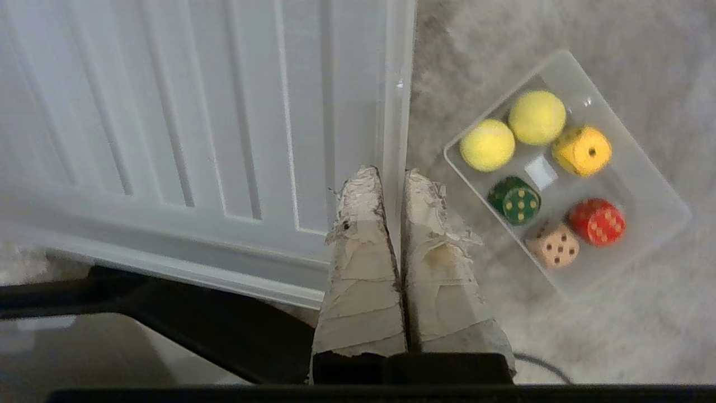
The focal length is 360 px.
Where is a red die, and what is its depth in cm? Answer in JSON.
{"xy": [595, 217], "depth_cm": 45.0}
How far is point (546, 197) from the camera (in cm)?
48.4
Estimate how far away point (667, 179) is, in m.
0.469
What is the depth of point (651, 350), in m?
0.510
